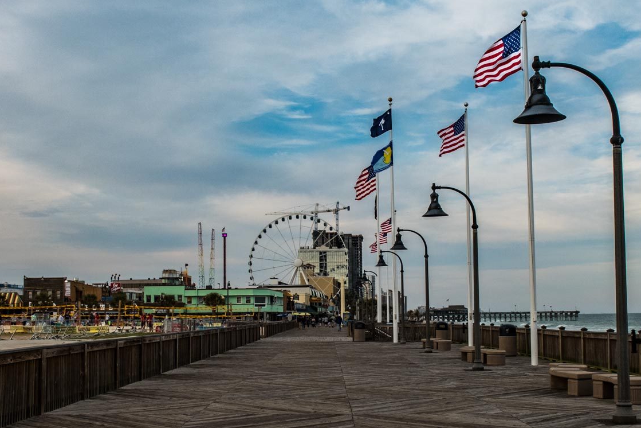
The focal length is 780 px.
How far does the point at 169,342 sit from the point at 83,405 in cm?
803

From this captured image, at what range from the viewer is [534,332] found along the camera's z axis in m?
22.9

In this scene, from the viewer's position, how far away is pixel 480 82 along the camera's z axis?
932 inches

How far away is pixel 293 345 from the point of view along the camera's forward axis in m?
40.3

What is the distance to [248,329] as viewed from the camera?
43788mm

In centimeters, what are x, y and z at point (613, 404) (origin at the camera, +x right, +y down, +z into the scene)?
(517, 335, 1370)

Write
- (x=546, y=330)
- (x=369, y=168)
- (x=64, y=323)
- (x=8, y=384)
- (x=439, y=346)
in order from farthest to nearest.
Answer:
(x=64, y=323) > (x=369, y=168) > (x=439, y=346) > (x=546, y=330) > (x=8, y=384)

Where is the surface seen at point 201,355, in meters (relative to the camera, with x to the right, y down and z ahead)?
(-4.14, 4.95, 27.13)

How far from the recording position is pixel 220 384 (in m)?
17.9

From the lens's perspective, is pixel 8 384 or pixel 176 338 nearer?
pixel 8 384

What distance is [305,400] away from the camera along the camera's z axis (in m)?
14.5

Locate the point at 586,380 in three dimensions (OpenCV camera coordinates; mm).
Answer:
(5169, 3236, 15096)

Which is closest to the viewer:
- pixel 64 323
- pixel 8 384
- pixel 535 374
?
pixel 8 384

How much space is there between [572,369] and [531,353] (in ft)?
22.9

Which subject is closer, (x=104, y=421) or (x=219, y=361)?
(x=104, y=421)

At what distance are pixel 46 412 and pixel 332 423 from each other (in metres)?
4.71

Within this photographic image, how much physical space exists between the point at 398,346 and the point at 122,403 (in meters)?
26.8

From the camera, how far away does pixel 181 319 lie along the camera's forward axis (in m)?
61.6

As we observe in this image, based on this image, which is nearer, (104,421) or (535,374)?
(104,421)

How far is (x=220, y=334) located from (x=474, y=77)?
14.9 meters

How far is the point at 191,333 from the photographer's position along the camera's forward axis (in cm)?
2520

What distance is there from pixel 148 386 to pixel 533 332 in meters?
11.6

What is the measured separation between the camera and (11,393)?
11.3 metres
